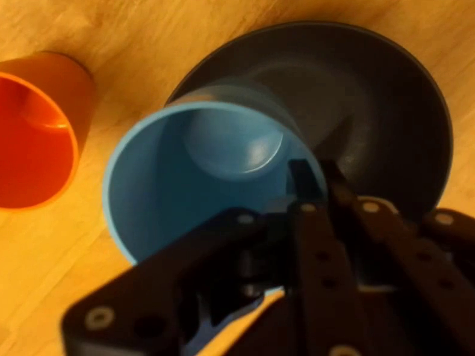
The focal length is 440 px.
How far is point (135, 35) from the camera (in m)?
0.279
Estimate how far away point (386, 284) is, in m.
0.103
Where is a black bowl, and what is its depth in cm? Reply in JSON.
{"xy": [356, 89], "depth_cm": 28.7}
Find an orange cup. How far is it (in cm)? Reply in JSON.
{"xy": [8, 110], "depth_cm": 28.8}
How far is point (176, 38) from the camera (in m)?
0.281
